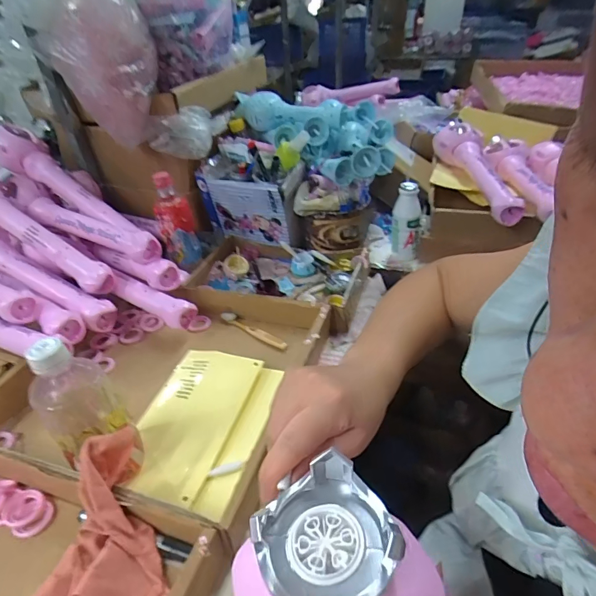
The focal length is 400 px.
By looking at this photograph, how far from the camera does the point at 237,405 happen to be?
0.515 metres

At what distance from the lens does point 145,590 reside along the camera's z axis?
0.352 metres

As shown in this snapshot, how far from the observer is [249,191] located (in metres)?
0.718

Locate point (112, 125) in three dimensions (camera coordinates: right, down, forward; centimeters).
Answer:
(-30.6, -28.4, 66.5)

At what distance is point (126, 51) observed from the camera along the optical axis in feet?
2.012

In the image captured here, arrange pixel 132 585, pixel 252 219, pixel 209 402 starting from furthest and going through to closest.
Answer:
pixel 252 219, pixel 209 402, pixel 132 585

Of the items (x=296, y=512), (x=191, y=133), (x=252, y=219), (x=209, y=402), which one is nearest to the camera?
(x=296, y=512)

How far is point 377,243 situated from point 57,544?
70.5cm

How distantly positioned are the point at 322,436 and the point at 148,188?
0.689 metres

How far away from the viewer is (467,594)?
317 mm

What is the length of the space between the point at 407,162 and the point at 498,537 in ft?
2.741

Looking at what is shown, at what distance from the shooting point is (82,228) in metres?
0.656

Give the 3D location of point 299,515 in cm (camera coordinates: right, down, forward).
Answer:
(0.1, 11.2, 20.8)

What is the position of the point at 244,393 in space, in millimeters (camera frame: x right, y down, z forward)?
(-70, 125, 527)

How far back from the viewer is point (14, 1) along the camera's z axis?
0.604 m

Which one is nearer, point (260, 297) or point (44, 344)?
point (44, 344)

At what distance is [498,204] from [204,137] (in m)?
0.505

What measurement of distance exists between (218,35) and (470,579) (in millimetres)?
844

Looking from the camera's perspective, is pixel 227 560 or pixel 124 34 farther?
pixel 124 34

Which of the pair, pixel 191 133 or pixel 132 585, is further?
pixel 191 133

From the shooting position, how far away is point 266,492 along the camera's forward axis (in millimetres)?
247

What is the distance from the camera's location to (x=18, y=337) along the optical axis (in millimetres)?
541

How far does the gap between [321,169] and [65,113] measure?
1.576ft
